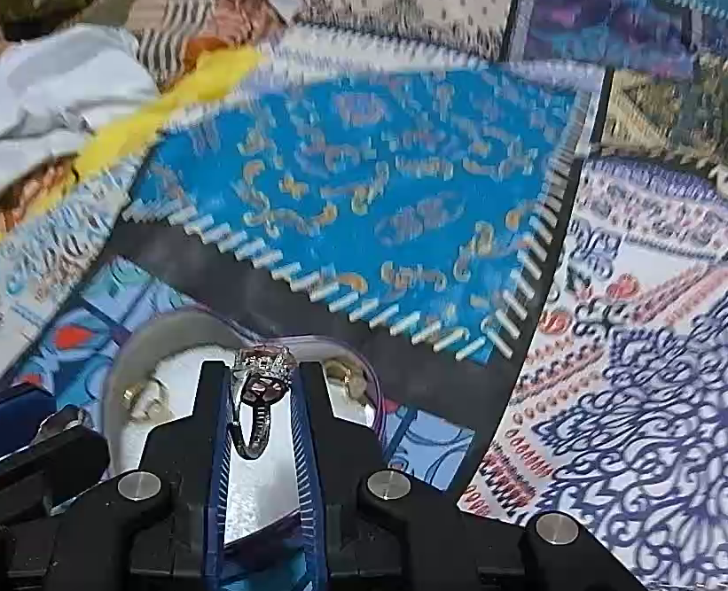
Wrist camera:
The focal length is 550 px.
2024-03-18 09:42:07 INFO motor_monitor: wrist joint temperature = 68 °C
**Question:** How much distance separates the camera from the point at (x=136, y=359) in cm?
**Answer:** 20 centimetres

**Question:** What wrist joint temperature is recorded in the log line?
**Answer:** The recorded wrist joint temperature is 68 °C.

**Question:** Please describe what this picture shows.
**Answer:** A black gripper with blue-lined jaws holds a silver-coloured ring with a sparkling setting above an open container with a white interior, on a patchwork of colourful patterned fabric.

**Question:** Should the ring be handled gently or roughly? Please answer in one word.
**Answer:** Gently

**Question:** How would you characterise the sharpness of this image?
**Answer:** Somewhat soft and grainy

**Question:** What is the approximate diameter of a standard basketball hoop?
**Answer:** A standard basketball hoop is approximately 46 centimetres (18 inches) in diameter.

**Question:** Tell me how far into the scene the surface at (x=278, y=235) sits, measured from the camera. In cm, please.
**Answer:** 26 centimetres

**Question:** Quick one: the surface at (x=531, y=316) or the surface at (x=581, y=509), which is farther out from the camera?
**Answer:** the surface at (x=531, y=316)

